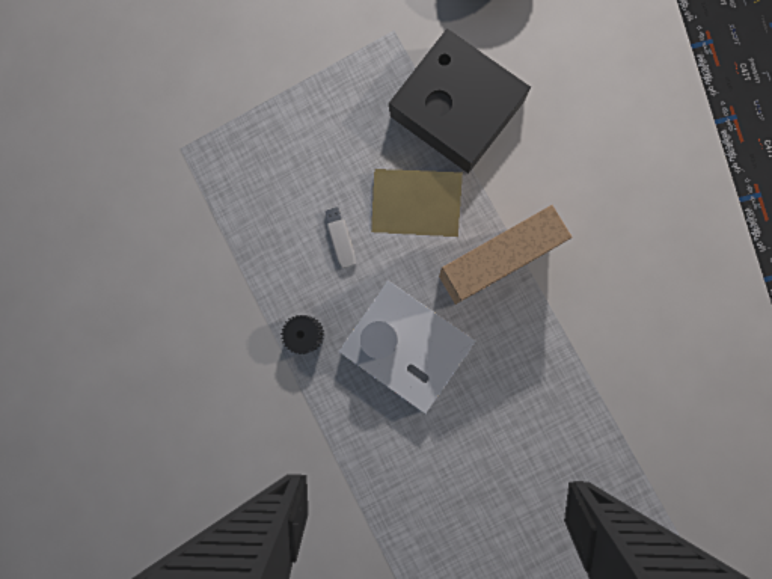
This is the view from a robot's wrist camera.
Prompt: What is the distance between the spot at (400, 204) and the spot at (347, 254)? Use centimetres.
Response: ~6.2 centimetres.

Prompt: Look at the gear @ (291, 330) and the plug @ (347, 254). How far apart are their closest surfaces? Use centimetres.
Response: ~4.8 centimetres.

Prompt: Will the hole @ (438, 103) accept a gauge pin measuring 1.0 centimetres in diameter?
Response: Yes.

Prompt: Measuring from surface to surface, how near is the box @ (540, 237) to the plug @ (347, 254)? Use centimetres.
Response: ~7.1 centimetres.

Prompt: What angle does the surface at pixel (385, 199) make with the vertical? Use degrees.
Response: ~80 degrees.

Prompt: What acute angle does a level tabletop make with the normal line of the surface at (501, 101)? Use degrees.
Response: ~90 degrees.

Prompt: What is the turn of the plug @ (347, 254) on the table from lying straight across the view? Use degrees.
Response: ~73 degrees.

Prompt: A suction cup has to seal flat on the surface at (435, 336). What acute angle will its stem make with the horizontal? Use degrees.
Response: ~90 degrees.

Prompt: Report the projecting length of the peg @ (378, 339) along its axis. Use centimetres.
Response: ~1.8 centimetres.

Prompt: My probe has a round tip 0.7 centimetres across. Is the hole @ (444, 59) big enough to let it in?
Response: Yes.

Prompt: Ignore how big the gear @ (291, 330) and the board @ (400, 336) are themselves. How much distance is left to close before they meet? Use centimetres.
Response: ~1.8 centimetres.

